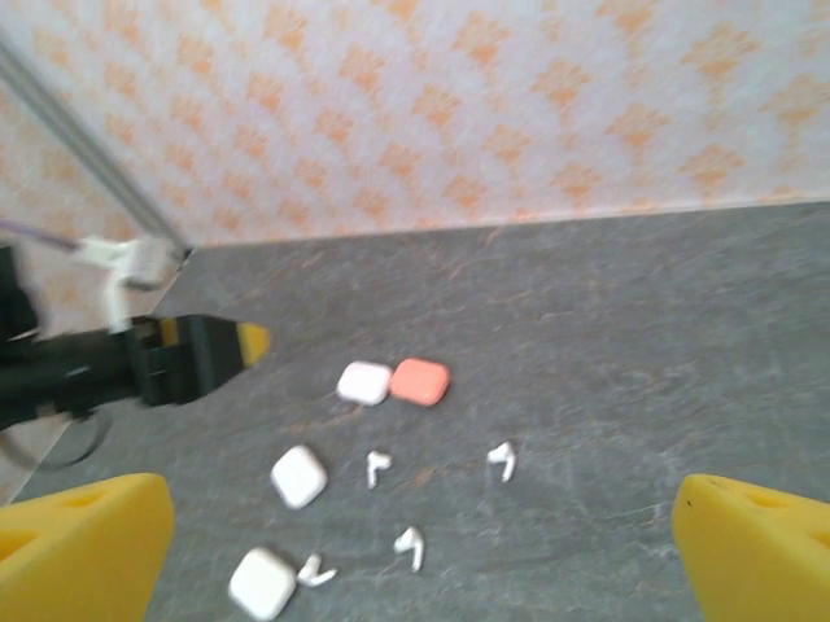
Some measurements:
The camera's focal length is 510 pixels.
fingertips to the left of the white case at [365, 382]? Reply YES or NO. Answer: NO
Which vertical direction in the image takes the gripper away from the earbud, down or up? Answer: up
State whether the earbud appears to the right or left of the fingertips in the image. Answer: left
